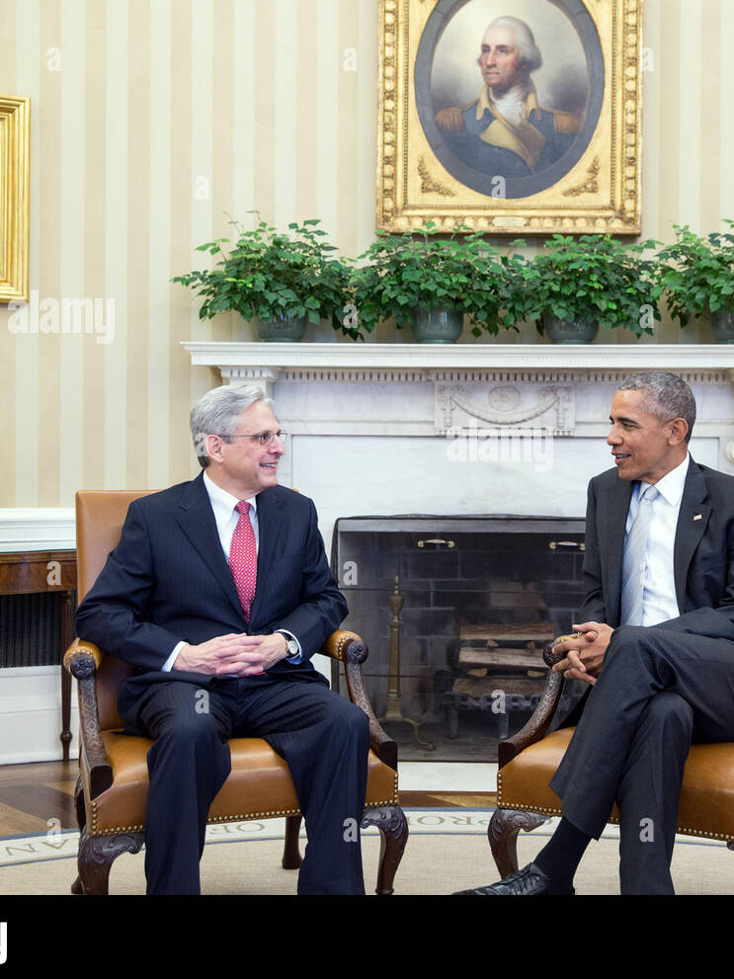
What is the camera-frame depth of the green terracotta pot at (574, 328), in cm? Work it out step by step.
Edge pixels: (543, 327), (597, 333)
True span across the line of sight ≈ 24.7 cm
Span in the image = √((597 − 543)² + (333 − 327)²) = 54 px
Focal length ≈ 1020 px
Depth = focal length × true span / span in the image = 1020 × 24.7 / 54 = 466.6 cm
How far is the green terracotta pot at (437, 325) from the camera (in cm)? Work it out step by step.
Edge pixels: (411, 325), (463, 325)
True span across the line of sight ≈ 23.5 cm
Span in the image = 463 − 411 = 52 px
Depth = focal length × true span / span in the image = 1020 × 23.5 / 52 = 461.0 cm
